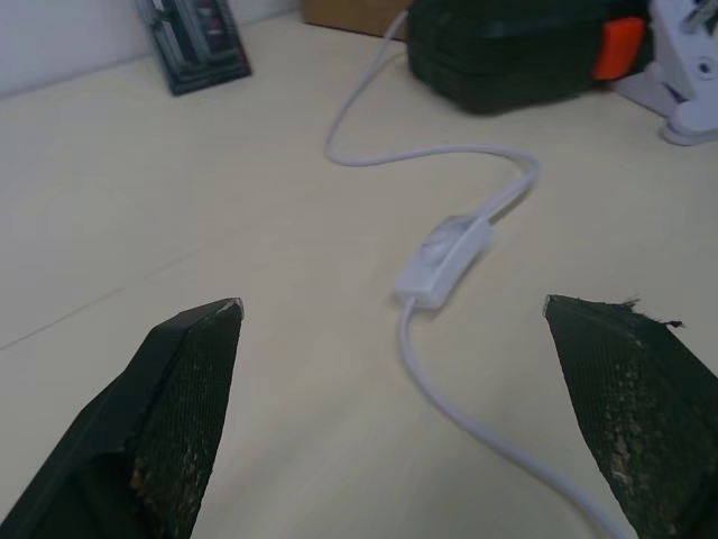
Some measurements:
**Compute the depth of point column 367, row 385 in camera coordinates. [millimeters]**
roughly 183 mm

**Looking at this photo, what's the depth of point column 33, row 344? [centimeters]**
roughly 22.0 cm

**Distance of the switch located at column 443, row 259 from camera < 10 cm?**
no

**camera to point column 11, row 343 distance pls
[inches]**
roughly 8.7 in

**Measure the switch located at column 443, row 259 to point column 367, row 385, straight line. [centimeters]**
roughly 7.0 cm

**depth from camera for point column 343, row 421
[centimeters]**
roughly 17.0 cm

